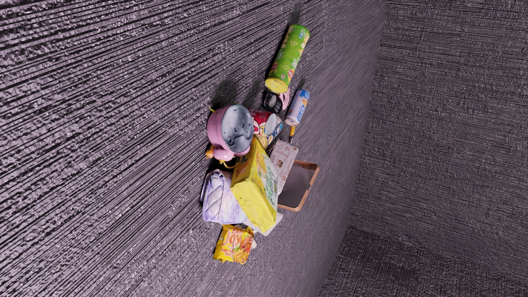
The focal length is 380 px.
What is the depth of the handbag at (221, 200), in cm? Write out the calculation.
Endpoints: (223, 171), (223, 224)
Physical size ≈ 14.1 cm
Size in pixels = 224 − 171 = 53 px
Depth = focal length × physical size / size in pixels = 380 × 14.1 / 53 = 101.1 cm
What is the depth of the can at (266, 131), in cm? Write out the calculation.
Endpoints: (265, 111), (265, 149)
Physical size ≈ 11.1 cm
Size in pixels = 149 − 111 = 38 px
Depth = focal length × physical size / size in pixels = 380 × 11.1 / 38 = 111.0 cm
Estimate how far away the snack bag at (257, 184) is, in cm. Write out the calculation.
Endpoints: (254, 136), (263, 233)
Physical size ≈ 25.9 cm
Size in pixels = √((263 − 254)² + (233 − 136)²) = 97 px
Depth = focal length × physical size / size in pixels = 380 × 25.9 / 97 = 101.5 cm
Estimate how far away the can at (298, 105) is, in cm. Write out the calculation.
Endpoints: (305, 89), (289, 125)
Physical size ≈ 14.3 cm
Size in pixels = √((305 − 289)² + (125 − 89)²) = 39 px
Depth = focal length × physical size / size in pixels = 380 × 14.3 / 39 = 139.3 cm
